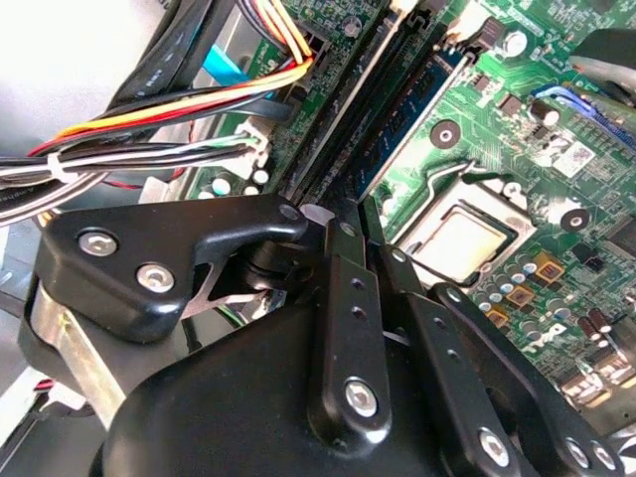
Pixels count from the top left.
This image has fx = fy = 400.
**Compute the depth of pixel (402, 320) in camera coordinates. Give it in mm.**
99 millimeters

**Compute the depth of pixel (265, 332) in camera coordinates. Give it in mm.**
79 millimeters

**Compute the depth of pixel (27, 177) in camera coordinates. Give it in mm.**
115 millimeters

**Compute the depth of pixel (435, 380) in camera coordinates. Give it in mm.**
78 millimeters

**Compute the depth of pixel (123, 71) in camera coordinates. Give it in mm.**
169 millimeters

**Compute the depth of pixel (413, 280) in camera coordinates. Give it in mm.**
121 millimeters

